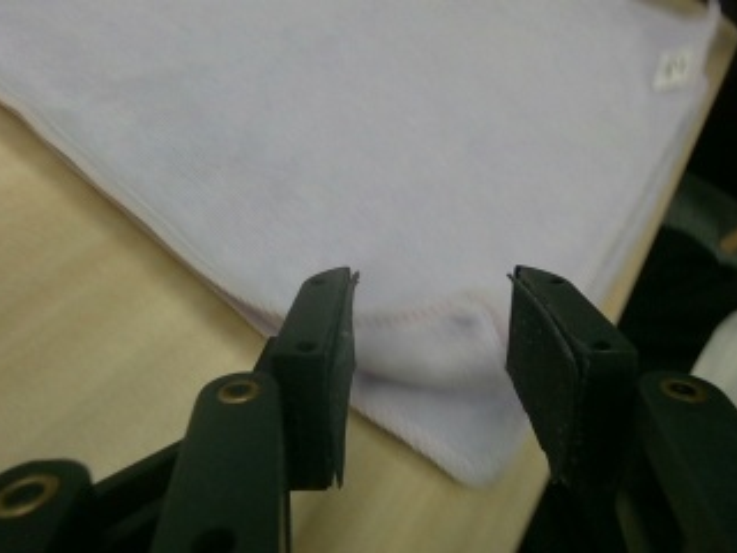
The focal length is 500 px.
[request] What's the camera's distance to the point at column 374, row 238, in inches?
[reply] about 7.3 inches
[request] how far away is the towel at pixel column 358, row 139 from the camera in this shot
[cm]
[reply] about 21.2 centimetres
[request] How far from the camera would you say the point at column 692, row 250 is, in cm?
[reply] about 32.6 centimetres
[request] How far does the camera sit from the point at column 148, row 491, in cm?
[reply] about 6.4 centimetres
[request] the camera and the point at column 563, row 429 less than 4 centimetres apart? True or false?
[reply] false
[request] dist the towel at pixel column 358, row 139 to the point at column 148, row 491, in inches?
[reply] about 6.8 inches
